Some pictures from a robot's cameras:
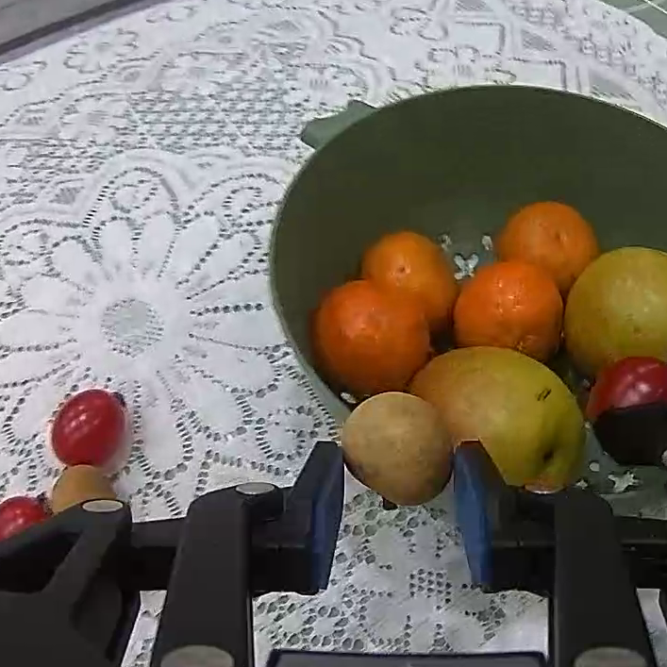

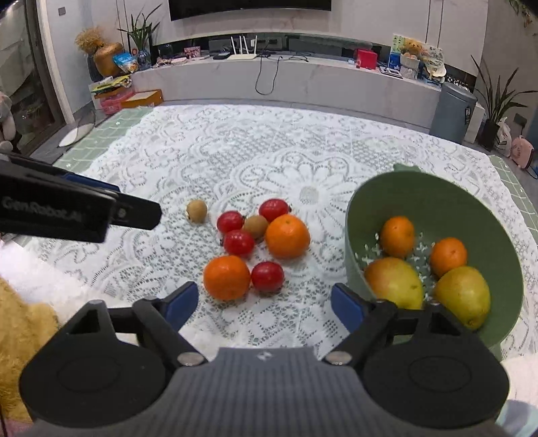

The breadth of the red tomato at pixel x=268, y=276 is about 3.1 centimetres.
